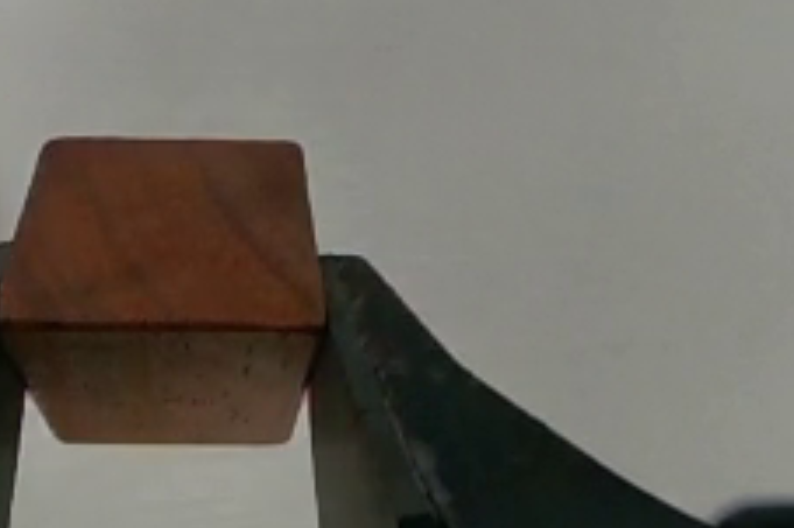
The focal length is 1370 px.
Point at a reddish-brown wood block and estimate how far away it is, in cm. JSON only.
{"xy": [159, 309], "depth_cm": 12.7}
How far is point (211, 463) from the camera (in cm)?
31.2
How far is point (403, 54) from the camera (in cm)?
29.6
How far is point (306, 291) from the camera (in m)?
0.130
